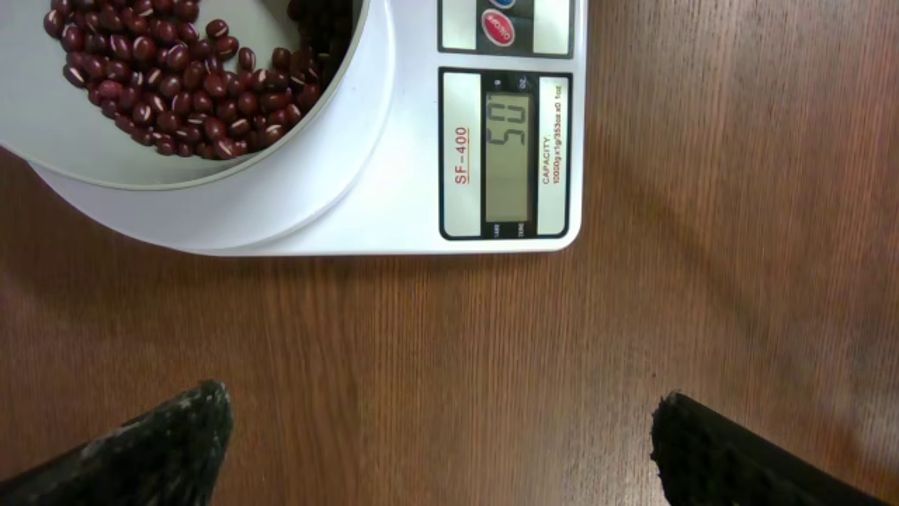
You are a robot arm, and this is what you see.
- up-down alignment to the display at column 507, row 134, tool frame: Up 34 millimetres
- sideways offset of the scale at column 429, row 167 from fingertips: Left 8 millimetres
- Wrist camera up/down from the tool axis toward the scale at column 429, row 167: Up
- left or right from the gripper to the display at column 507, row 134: Right
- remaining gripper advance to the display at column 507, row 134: 120 millimetres
